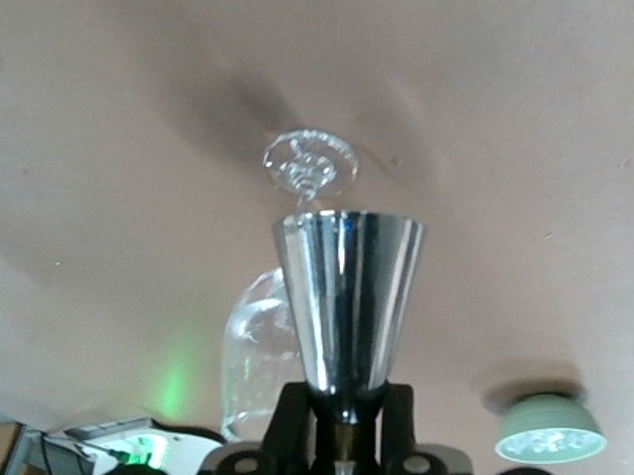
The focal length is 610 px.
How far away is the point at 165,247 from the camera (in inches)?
21.56

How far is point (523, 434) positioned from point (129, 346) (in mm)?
470

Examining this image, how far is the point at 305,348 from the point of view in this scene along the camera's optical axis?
146 mm

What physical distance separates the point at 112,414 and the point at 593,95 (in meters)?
0.77

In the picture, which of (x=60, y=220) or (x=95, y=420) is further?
(x=95, y=420)

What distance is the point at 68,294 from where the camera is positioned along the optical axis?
2.052 feet

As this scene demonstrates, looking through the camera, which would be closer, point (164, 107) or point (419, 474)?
point (419, 474)

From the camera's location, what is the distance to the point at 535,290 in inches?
22.07

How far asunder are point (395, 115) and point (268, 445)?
302mm

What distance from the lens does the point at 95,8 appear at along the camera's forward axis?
35.6 cm

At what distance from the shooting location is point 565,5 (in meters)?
0.32

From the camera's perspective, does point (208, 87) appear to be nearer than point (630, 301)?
Yes

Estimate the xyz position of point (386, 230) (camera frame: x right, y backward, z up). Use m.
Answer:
(0.016, -0.137, 0.002)

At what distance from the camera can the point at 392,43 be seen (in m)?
0.35

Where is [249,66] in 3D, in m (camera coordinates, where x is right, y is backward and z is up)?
(-0.041, -0.380, 0.106)

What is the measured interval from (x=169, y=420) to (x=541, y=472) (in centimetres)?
85.7

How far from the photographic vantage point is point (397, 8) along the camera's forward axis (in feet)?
1.10
